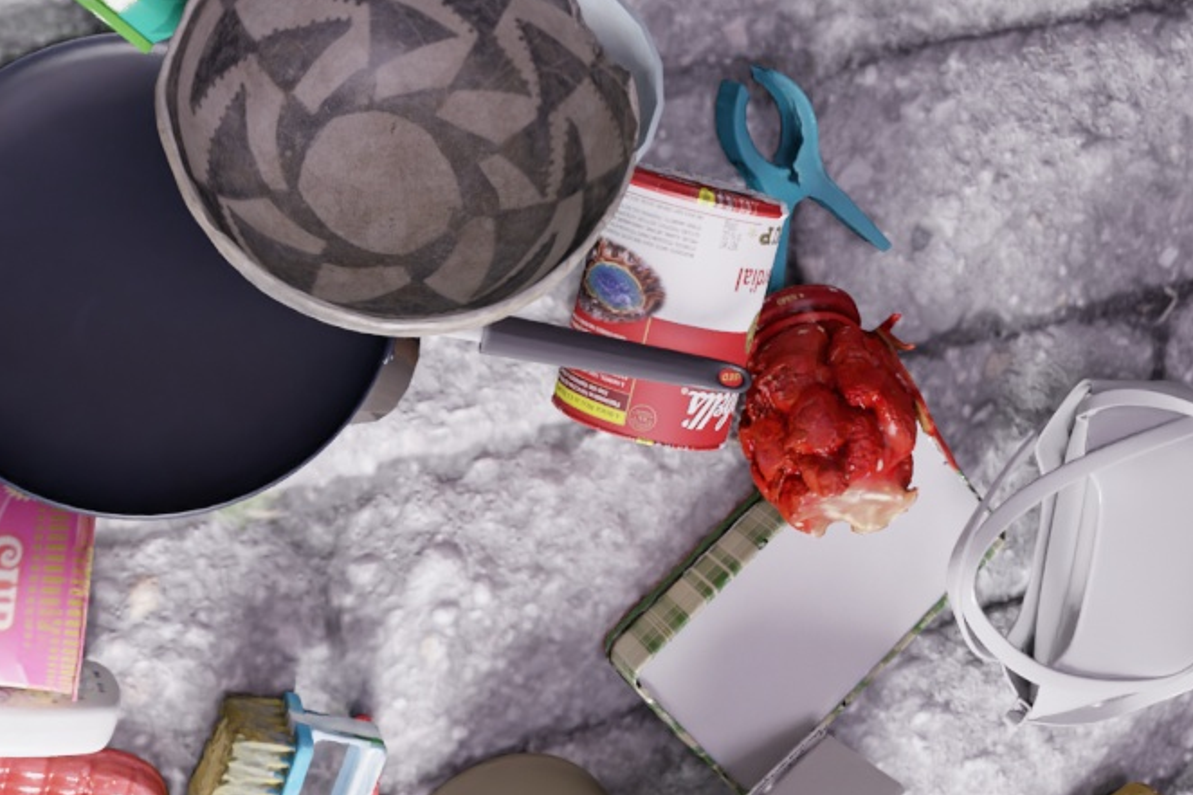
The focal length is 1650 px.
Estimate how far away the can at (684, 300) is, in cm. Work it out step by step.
Edges: (697, 180), (629, 439)
Physical span ≈ 12.5 cm
Span in pixels = √((697 - 629)² + (439 - 180)²) = 268 px
Depth = focal length · physical span / span in pixels = 1650 · 12.5 / 268 = 77.0 cm
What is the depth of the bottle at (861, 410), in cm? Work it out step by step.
Edges: (818, 284), (818, 536)
Physical span ≈ 12.2 cm
Span in pixels = 536 - 284 = 252 px
Depth = focal length · physical span / span in pixels = 1650 · 12.2 / 252 = 79.9 cm
